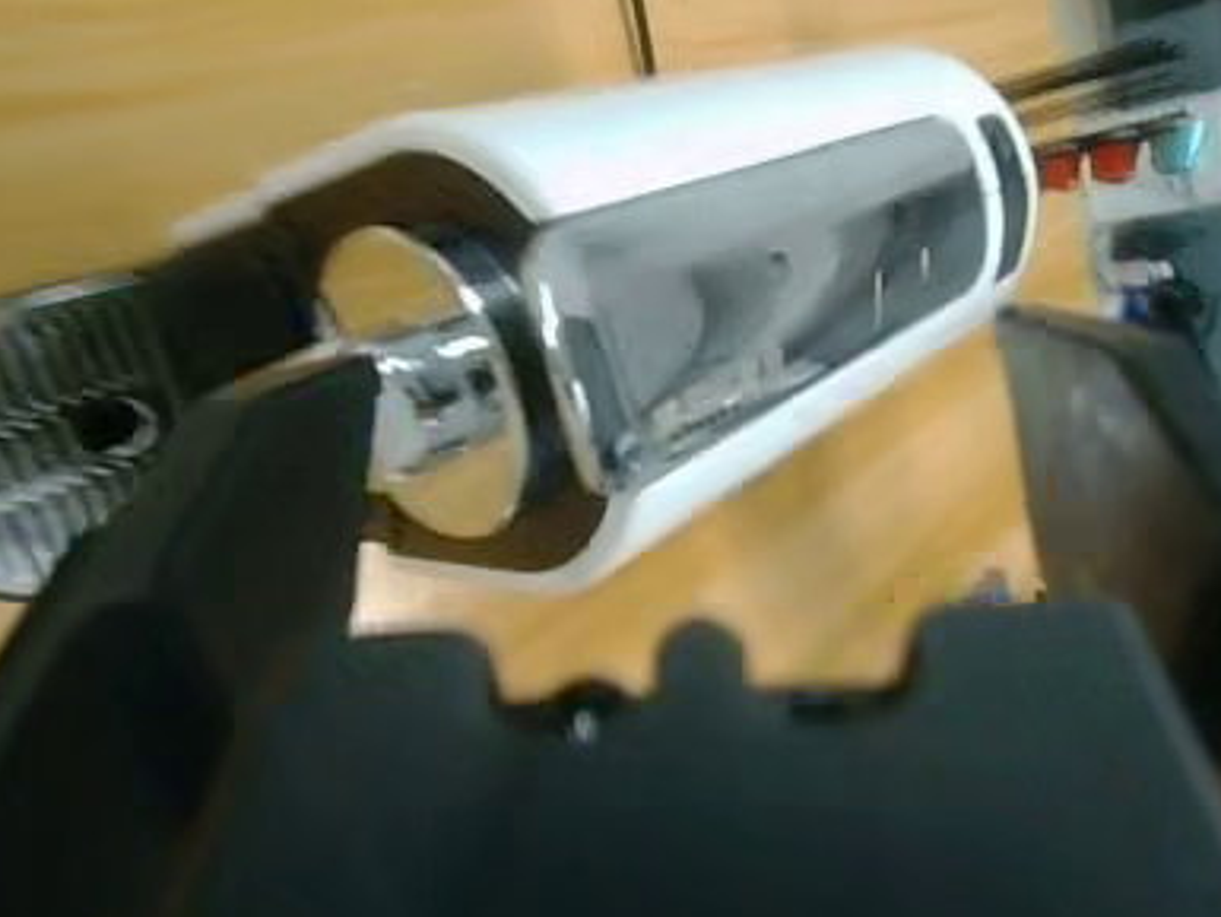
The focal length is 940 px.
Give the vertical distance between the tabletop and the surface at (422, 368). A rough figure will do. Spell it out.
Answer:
Eighteen centimetres.
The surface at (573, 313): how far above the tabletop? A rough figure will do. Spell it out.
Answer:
Twenty-one centimetres.
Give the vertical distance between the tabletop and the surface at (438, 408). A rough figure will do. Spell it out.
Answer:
Eighteen centimetres.
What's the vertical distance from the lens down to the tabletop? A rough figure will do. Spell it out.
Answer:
Thirty-three centimetres.
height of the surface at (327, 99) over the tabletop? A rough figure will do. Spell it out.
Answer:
Zero centimetres.
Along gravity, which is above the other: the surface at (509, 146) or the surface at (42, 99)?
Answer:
The surface at (509, 146).
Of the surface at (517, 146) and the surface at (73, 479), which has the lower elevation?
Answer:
The surface at (73, 479).
